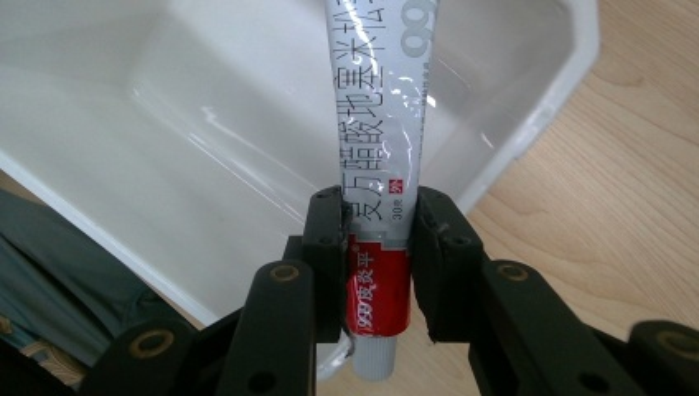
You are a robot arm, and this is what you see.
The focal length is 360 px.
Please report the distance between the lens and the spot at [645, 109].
Estimated at 0.223 m.
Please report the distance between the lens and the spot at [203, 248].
Estimated at 0.201 m.
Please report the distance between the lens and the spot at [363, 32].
Estimated at 0.082 m.
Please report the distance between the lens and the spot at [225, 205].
Estimated at 0.251 m.
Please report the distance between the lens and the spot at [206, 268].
Estimated at 0.191 m.
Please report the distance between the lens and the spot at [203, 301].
Estimated at 0.171 m.
